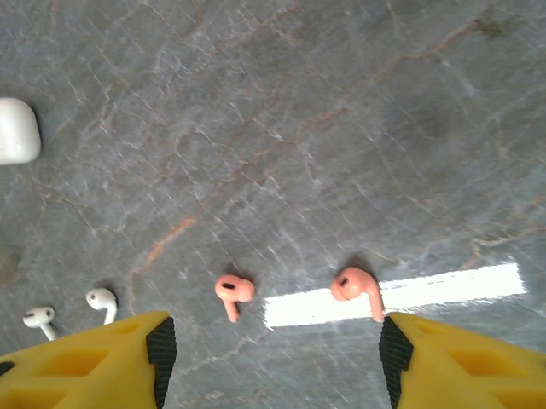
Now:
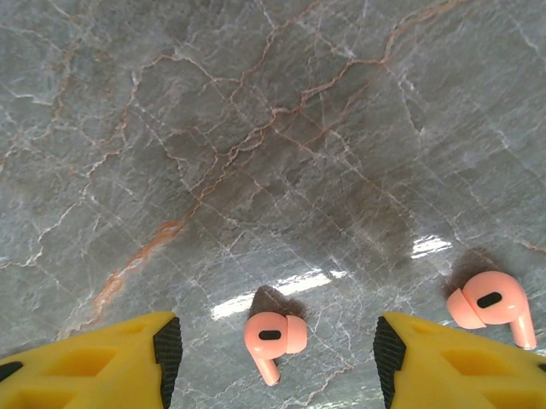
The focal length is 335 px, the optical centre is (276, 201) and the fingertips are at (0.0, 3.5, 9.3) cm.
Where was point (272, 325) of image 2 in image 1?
[231, 281]
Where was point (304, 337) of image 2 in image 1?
[250, 292]
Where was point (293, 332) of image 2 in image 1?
[243, 288]
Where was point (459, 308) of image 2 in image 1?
[333, 287]
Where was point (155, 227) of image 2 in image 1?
[181, 218]
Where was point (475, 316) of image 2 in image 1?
[339, 293]
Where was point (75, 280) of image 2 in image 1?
[139, 243]
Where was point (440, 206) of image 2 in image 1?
[329, 225]
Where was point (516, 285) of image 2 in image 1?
[369, 278]
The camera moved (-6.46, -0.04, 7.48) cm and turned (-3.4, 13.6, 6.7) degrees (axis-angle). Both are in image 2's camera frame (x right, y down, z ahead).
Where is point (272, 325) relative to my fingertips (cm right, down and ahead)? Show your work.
Match in image 1: (231, 281)
Lens distortion: small
With the camera's turn undone = (231, 281) rotated by (3.4, -13.6, -6.7) degrees = (156, 274)
Shift in x = 156 - 272 = -116 px
Pixels from centre = 156 - 276 = -120 px
Depth = (focal length · move right - pixels from centre · move ahead) / shift = (335 · (-6.46) - (-120) · 7.48) / (-116) = (-2164.1 - (-897.6)) / (-116) = -1266.5 / (-116) = 10.9 cm
Right of the camera = (x - centre x) · depth / focal length = (272 - 276) · 10.9 / 335 = -0.1 cm
Down from the camera = (y - centre y) · depth / focal length = (325 - 201) · 10.9 / 335 = 4.0 cm
Offset = (right, down, depth) - fingertips = (-0.1, 4.0, 10.9) - (0.0, 3.5, 9.3) = (-0.1, 0.5, 1.6) cm
Between the fingers? maybe
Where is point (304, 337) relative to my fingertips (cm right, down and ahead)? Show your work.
Match in image 1: (250, 292)
Lens distortion: small
With the camera's turn undone = (250, 292) rotated by (3.4, -13.6, -6.7) degrees = (178, 282)
Shift in x = 178 - 304 = -126 px
Pixels from centre = 178 - 276 = -98 px
Depth = (focal length · move right - pixels from centre · move ahead) / shift = (335 · (-6.46) - (-98) · 7.48) / (-126) = (-2164.1 - (-733.04)) / (-126) = -1431.06 / (-126) = 11.4 cm
Right of the camera = (x - centre x) · depth / focal length = (304 - 276) · 11.4 / 335 = 1.0 cm
Down from the camera = (y - centre y) · depth / focal length = (337 - 201) · 11.4 / 335 = 4.6 cm
Offset = (right, down, depth) - fingertips = (1.0, 4.6, 11.4) - (0.0, 3.5, 9.3) = (1.0, 1.1, 2.1) cm
Between the fingers? no
